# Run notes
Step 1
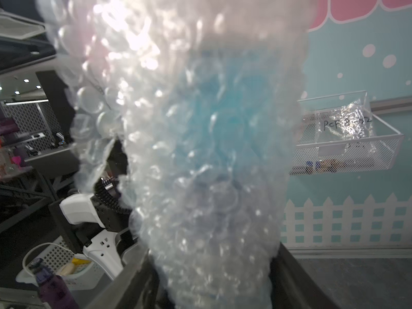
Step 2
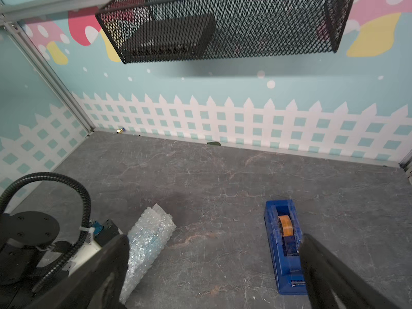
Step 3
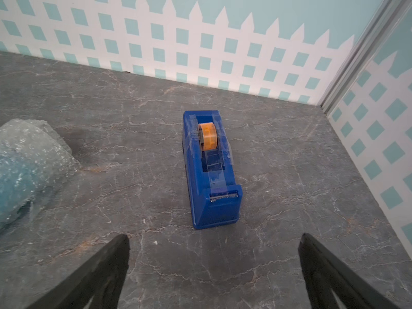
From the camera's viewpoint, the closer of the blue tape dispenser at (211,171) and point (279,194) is the blue tape dispenser at (211,171).
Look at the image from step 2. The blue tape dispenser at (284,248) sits 0.341 meters from the camera.
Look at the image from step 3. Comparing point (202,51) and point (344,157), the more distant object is point (202,51).
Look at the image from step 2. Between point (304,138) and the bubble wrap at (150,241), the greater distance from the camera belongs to point (304,138).
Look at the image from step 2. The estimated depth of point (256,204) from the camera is 0.455 meters.
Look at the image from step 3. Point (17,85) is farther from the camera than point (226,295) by 0.182 meters.
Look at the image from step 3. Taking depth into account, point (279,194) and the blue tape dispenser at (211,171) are 0.130 meters apart.
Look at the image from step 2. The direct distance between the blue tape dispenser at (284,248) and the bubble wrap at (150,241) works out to 0.262 meters.
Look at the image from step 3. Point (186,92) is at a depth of 0.426 meters.
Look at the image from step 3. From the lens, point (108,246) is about 0.083 meters away.
